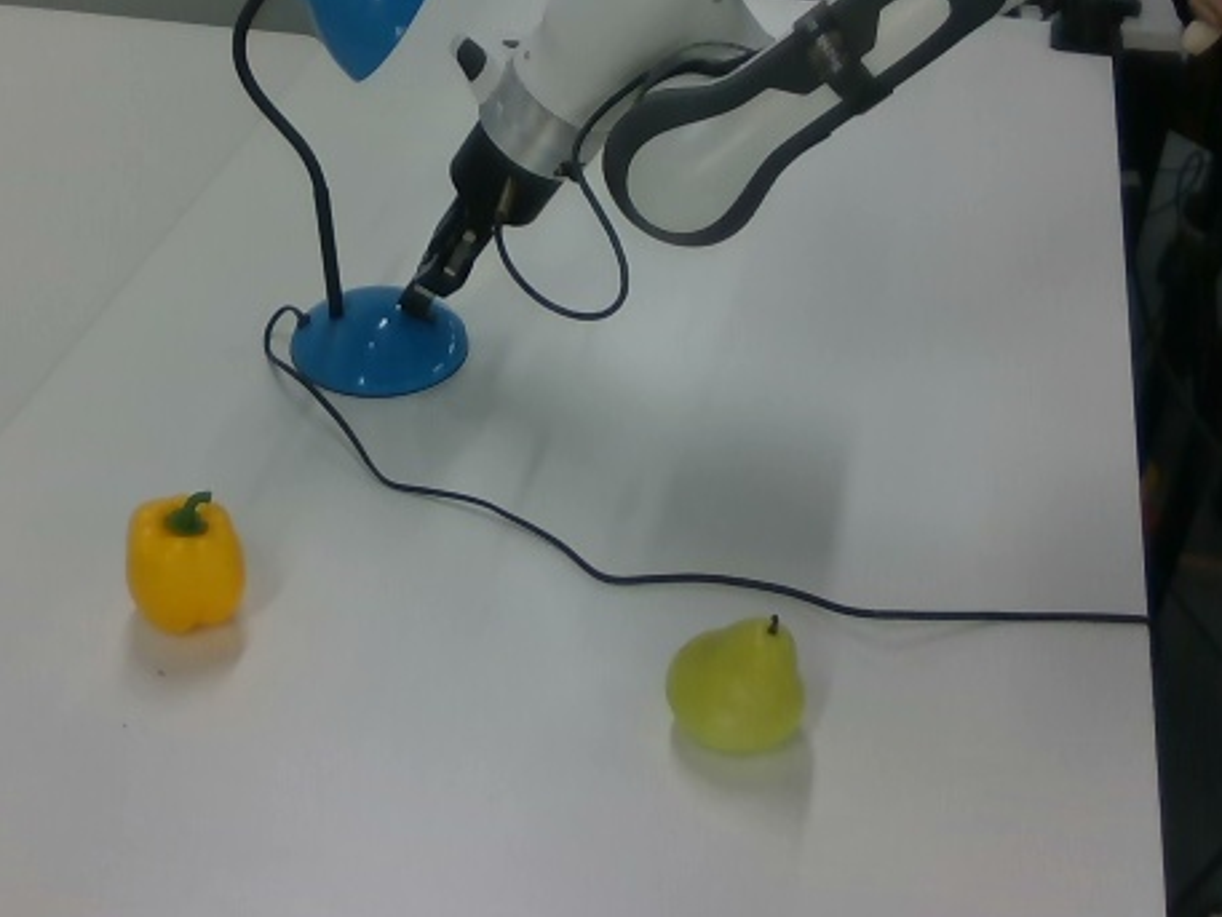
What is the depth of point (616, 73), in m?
1.045
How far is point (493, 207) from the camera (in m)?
1.137
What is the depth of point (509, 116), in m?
1.092
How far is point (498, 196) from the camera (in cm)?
113.1
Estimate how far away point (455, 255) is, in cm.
115.6
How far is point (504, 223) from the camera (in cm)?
114.8
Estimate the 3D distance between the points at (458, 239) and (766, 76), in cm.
28.3
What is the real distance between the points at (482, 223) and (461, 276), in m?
0.040
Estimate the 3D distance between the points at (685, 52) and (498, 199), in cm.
16.7
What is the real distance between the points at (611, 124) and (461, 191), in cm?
11.9
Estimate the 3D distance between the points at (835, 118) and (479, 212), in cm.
28.1
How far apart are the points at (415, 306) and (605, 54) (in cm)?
27.7
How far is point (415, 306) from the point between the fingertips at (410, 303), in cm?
1.7
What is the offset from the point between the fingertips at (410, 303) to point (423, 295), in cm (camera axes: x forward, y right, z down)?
-2.6, 1.0, -0.4
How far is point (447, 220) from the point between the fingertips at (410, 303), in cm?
10.1
